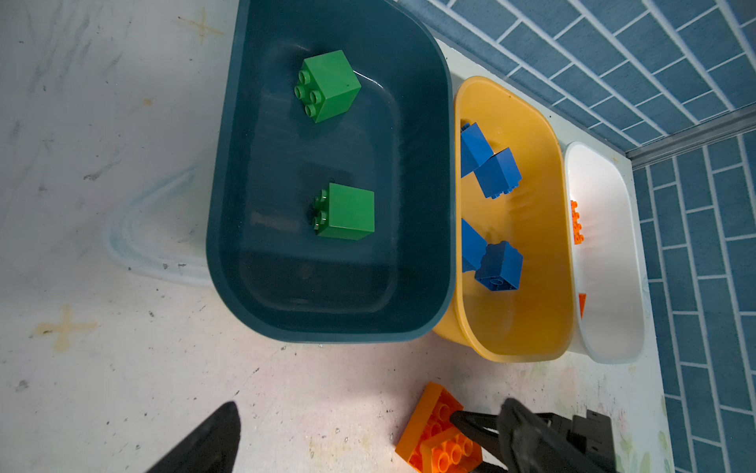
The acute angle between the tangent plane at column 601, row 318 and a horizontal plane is 64 degrees.
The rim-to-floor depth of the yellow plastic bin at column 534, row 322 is 2.5 inches.
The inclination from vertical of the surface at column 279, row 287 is 88 degrees.
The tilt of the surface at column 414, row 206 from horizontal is 82 degrees.
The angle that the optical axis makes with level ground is 58 degrees.
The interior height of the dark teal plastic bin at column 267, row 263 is 2.5 inches.
